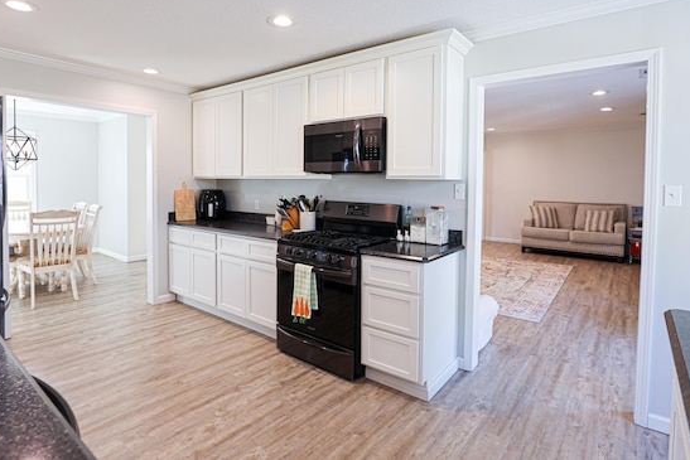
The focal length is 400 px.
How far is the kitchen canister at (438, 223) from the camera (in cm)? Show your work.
Edge pixels: (437, 206), (437, 245)
Physical size ≈ 28.0 cm
Apparent size = 245 − 206 = 39 px
Distance from the camera = focal length × physical size ÷ apparent size = 400 × 28.0 ÷ 39 = 287.2 cm
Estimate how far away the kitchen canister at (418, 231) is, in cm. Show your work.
Edge pixels: (418, 216), (418, 242)
Physical size ≈ 19.7 cm
Apparent size = 242 − 216 = 26 px
Distance from the camera = focal length × physical size ÷ apparent size = 400 × 19.7 ÷ 26 = 303.1 cm
